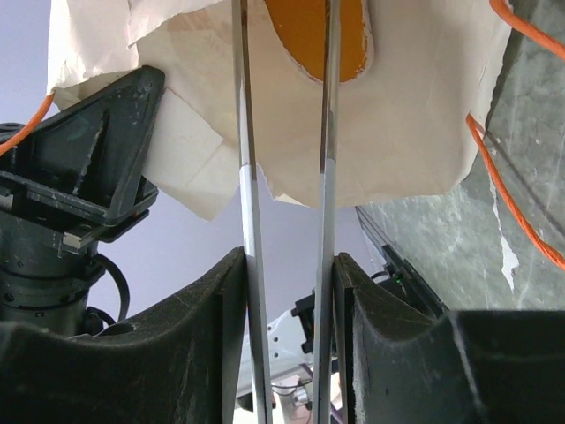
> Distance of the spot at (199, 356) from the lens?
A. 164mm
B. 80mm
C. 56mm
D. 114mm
B
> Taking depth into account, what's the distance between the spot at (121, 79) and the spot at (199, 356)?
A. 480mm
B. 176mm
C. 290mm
B
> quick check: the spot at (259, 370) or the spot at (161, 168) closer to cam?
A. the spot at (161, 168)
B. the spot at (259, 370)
B
